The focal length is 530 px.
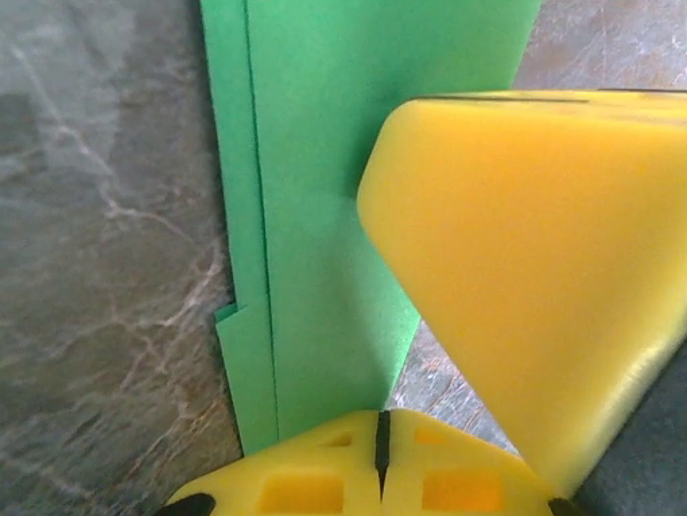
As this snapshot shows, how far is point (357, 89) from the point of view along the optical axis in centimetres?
5.8

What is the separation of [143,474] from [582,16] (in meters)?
0.096

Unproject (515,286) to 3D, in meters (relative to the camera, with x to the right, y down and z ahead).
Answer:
(0.015, 0.003, 0.047)

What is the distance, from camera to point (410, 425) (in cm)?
8.4

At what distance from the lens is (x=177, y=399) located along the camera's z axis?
62 millimetres

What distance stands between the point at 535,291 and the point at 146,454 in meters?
0.047

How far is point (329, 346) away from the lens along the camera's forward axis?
0.246 feet

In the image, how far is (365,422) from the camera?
0.277ft

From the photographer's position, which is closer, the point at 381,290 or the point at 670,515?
the point at 670,515

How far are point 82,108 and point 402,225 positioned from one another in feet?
0.105

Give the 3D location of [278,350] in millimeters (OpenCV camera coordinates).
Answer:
(-8, 12, 69)

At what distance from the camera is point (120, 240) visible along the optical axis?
0.049m

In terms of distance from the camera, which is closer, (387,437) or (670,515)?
(670,515)

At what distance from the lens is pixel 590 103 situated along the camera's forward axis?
51 mm

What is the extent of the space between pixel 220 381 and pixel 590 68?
0.286 ft

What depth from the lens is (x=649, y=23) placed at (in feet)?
0.355

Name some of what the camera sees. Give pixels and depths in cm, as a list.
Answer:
- green paper (352, 105): 5.9 cm
- grey table (69, 186): 4.4 cm

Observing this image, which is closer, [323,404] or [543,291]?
[543,291]
